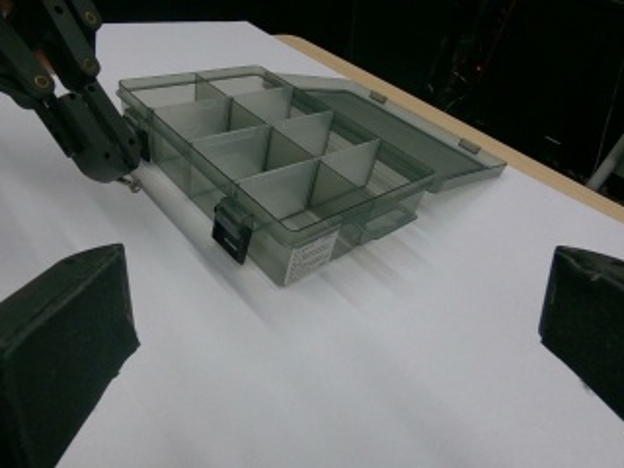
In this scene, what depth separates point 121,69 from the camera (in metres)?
0.41

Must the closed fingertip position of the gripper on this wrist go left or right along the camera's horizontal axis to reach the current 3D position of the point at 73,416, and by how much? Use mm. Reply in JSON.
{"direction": "left", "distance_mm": 44}

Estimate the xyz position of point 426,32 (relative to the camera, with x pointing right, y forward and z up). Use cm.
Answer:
(43.4, 162.4, 77.2)

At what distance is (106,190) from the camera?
26.8 cm

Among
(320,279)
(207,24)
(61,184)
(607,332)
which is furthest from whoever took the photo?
(207,24)

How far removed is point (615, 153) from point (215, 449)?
166.3cm

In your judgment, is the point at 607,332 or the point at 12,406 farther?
the point at 607,332

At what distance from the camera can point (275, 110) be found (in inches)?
13.94

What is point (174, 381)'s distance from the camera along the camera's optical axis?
180mm

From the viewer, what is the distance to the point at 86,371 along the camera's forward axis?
0.07 m

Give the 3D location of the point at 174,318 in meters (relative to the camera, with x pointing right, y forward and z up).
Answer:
(-0.067, 0.204, -0.041)

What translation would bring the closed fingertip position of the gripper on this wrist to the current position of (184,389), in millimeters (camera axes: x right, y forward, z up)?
(-60, 66, -60)

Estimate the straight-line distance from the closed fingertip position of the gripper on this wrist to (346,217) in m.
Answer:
0.12

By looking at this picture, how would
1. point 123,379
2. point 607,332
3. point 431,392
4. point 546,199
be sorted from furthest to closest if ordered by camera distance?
1. point 546,199
2. point 431,392
3. point 123,379
4. point 607,332

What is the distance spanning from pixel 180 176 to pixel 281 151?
0.07 meters

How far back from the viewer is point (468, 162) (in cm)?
39.1

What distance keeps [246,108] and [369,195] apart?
5.59 inches

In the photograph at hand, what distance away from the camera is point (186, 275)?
226 millimetres

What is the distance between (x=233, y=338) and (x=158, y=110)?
0.539 ft

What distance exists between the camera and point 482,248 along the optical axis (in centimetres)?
29.8

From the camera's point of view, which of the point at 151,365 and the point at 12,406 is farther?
the point at 151,365

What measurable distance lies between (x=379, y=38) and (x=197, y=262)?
155.6 cm

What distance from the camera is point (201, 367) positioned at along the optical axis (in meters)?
0.19

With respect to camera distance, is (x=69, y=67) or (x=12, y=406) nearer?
(x=12, y=406)

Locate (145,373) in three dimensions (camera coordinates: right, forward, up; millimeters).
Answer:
(-72, 180, -60)

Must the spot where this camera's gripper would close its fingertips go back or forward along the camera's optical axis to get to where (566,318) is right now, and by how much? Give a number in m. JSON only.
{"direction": "back", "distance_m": 0.027}

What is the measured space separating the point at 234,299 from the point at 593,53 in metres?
1.88
